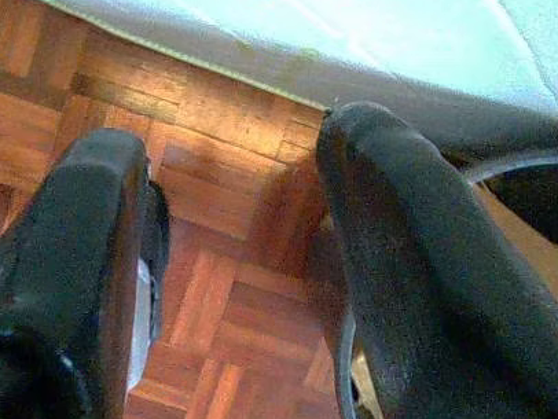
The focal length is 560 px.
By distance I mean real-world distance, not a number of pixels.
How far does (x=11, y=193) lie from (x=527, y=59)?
571mm

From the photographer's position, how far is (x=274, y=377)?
71.0cm

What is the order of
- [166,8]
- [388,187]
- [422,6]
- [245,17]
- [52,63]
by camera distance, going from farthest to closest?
[52,63] > [166,8] > [245,17] > [422,6] > [388,187]

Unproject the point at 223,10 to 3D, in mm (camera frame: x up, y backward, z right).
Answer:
(133, -367, -37)

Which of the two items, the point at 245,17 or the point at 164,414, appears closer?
the point at 245,17

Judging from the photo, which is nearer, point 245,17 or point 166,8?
point 245,17

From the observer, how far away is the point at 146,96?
2.104 feet

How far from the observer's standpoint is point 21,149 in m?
0.633

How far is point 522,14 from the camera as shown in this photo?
0.227 m

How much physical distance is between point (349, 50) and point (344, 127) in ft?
0.908

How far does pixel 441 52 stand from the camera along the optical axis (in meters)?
0.303

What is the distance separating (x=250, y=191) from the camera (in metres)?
0.672

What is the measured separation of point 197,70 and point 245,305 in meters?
0.291

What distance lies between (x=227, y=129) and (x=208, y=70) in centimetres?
7.2

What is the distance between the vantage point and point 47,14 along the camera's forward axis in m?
0.616

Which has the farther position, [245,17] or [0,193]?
[0,193]

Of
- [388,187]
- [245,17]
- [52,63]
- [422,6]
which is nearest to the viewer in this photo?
[388,187]

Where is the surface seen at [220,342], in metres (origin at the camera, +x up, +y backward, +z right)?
(-0.167, -0.698, -0.074)

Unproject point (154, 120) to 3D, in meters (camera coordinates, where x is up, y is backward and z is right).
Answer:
(0.106, -0.647, -0.147)

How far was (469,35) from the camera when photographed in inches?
10.50

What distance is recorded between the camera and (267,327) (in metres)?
0.700

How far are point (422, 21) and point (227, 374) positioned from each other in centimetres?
54.6

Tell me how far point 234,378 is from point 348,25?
517 millimetres
